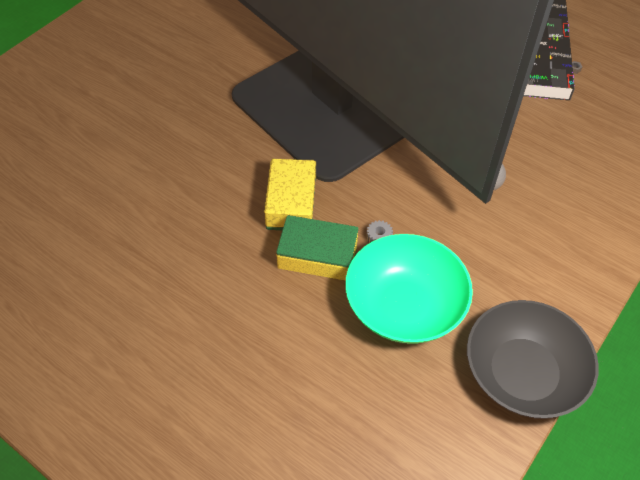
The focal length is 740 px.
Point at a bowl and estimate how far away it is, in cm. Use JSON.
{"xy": [533, 358], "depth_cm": 80.5}
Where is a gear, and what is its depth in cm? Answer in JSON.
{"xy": [377, 230], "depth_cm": 89.8}
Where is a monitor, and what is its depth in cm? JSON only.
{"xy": [402, 75], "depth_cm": 82.3}
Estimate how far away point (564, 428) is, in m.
1.675
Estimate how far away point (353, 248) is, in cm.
84.9
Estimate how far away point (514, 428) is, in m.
0.764
